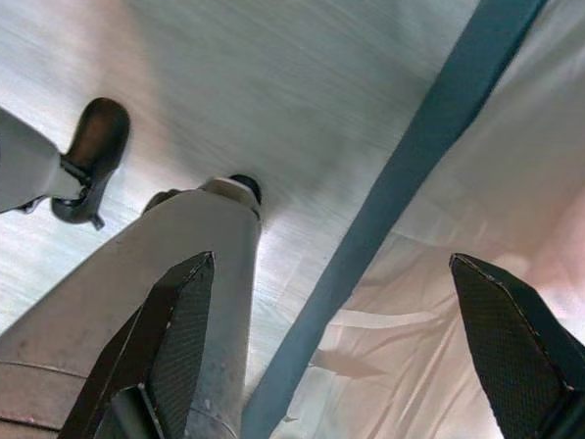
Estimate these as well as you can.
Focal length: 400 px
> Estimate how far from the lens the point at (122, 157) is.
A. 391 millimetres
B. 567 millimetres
B.
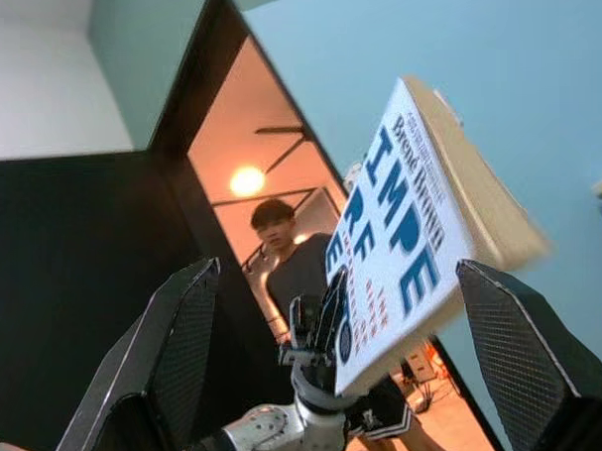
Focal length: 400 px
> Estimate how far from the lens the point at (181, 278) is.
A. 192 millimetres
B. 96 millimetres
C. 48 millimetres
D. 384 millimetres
B.
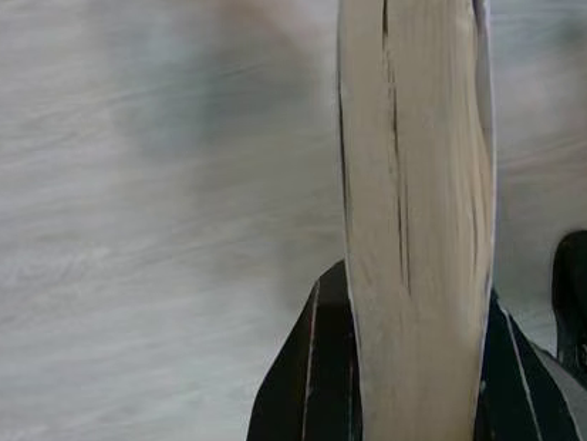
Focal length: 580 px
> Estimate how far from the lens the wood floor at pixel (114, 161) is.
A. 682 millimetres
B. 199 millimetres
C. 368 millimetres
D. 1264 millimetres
A.
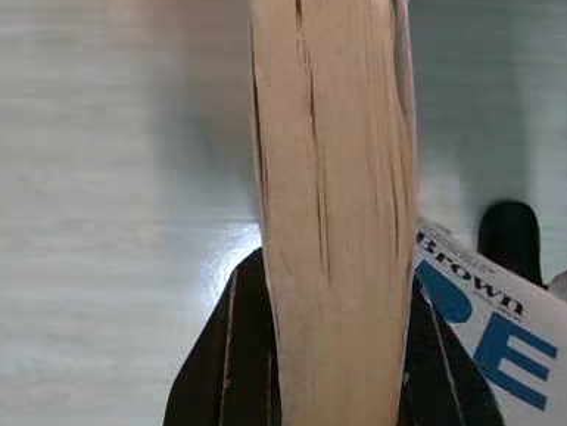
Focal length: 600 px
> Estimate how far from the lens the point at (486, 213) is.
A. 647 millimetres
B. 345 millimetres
A.
